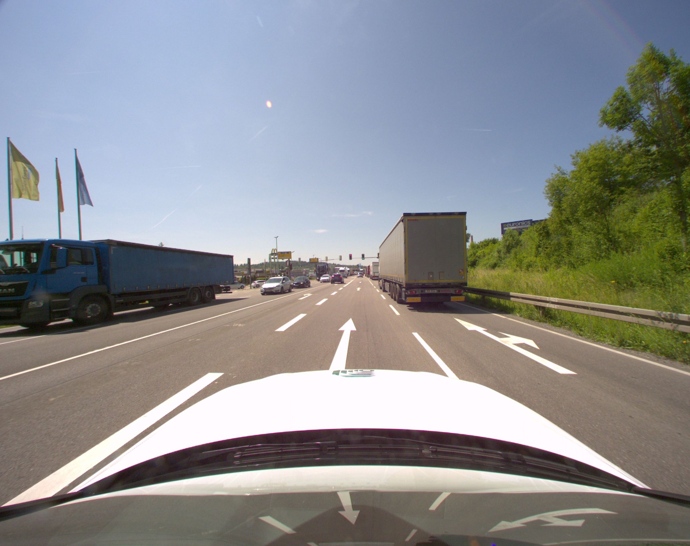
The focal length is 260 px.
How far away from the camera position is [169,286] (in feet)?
42.3

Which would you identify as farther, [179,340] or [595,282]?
[595,282]

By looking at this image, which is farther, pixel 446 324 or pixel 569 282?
pixel 569 282

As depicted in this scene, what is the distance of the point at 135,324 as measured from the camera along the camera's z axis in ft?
28.7

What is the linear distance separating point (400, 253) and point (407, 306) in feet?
8.20

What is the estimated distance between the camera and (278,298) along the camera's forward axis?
1683 centimetres

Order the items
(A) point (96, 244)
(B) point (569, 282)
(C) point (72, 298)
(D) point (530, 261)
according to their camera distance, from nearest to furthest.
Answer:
(C) point (72, 298), (A) point (96, 244), (B) point (569, 282), (D) point (530, 261)

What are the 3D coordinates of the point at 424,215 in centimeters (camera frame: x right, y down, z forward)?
(297, -217, 1019)

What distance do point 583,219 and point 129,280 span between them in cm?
3104

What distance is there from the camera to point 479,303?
12247 mm

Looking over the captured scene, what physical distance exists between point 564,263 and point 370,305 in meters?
21.5

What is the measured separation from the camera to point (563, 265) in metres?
23.6

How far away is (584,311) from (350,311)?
7183mm

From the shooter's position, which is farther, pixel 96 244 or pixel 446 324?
pixel 96 244

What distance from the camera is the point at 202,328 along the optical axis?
7.39 m

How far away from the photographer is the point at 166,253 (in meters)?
12.9

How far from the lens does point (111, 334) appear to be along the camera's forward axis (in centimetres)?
718

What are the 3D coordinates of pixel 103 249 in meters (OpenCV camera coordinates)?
(-9.49, -0.82, 9.94)

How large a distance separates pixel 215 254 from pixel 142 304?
621cm

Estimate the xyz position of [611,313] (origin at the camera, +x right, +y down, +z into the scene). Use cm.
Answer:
(585, 93, 578)

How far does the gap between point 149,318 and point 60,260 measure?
3225 mm

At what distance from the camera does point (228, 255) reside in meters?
18.6

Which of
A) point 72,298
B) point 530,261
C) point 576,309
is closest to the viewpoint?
point 576,309
